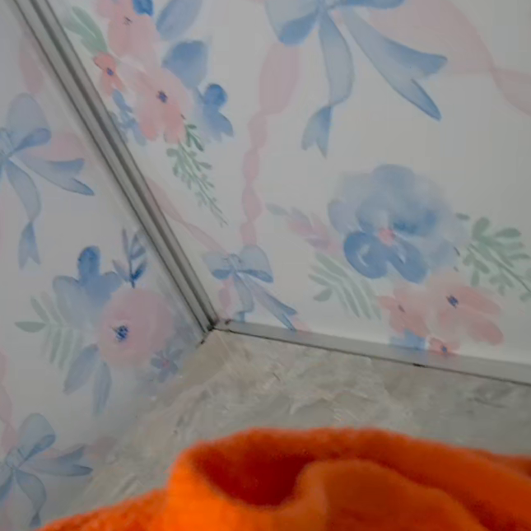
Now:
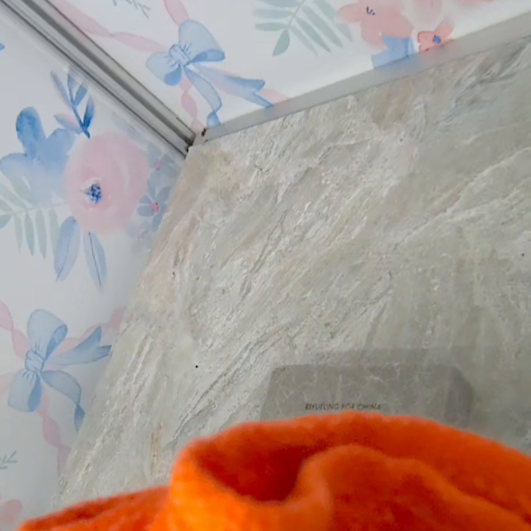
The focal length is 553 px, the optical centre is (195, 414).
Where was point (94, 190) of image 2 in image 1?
[121, 330]
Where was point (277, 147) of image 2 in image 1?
[297, 368]
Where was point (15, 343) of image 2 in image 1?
[4, 436]
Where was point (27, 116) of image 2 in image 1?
[90, 252]
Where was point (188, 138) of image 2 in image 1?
[212, 320]
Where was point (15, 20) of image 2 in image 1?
[110, 178]
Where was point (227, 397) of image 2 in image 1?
out of view
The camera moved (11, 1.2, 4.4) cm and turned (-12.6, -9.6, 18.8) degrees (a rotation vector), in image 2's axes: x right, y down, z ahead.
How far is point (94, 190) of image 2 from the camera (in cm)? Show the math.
In image 1: (121, 330)
Lens distortion: small, but non-square pixels can throw off triangulation
Depth by eye ≈ 82.4 cm
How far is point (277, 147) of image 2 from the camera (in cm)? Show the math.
In image 1: (297, 368)
Lens distortion: small, but non-square pixels can throw off triangulation
Depth by eye ≈ 64.9 cm
